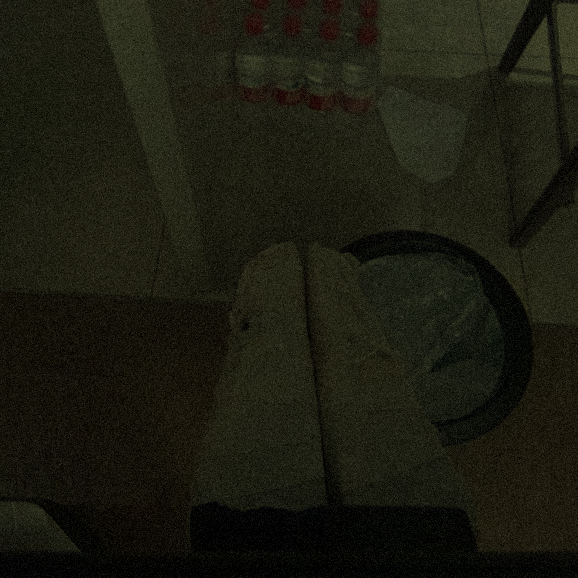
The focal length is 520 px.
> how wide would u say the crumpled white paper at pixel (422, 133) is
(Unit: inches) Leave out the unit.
6.2
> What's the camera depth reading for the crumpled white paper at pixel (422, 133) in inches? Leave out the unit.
40.0
